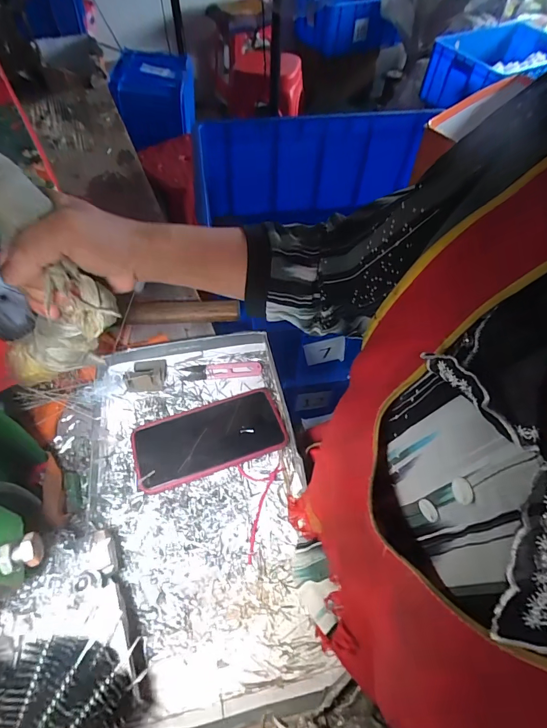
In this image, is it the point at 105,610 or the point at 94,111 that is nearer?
the point at 105,610

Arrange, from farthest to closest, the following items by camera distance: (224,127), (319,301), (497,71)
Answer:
(497,71) → (224,127) → (319,301)

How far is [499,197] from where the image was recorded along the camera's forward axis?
0.204 metres

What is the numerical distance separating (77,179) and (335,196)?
618mm

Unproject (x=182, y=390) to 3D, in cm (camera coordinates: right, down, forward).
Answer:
(-11.2, 3.2, 46.6)

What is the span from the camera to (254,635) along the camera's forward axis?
0.331 m

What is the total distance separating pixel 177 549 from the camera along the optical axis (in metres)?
0.358

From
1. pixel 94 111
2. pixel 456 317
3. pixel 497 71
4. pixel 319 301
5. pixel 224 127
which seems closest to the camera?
pixel 456 317

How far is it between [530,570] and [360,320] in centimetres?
25.9

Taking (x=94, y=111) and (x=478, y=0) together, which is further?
(x=478, y=0)

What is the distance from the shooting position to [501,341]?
0.583 ft

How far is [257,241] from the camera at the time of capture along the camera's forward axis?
0.324m

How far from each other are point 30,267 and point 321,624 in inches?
12.83

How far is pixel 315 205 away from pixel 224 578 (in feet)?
3.008

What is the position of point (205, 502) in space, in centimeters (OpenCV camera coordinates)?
(-6.9, 13.9, 38.7)

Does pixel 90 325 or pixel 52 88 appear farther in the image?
pixel 52 88

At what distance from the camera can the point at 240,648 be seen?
1.068ft

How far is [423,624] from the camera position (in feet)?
0.681

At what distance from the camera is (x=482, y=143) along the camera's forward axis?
0.223m

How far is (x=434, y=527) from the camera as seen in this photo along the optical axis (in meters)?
0.214

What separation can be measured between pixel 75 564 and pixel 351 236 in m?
0.345

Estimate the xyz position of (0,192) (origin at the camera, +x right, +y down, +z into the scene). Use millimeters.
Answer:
(-155, -98, 210)

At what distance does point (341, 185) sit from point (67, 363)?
0.865 metres
